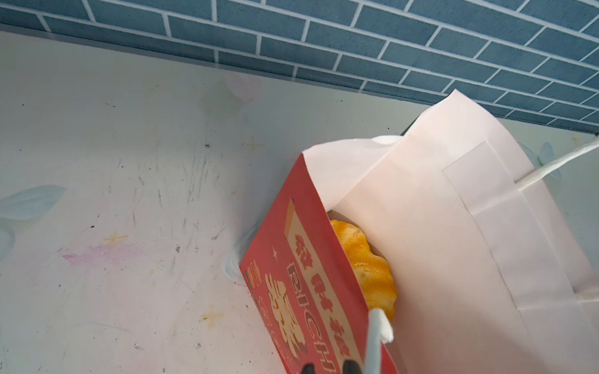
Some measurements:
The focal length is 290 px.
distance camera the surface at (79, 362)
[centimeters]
30.7cm
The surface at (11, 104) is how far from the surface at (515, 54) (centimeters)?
70.0cm
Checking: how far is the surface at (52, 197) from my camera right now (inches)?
14.2in
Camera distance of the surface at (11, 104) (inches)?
15.5in
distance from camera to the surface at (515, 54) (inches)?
17.9in
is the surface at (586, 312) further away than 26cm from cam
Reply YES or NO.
NO
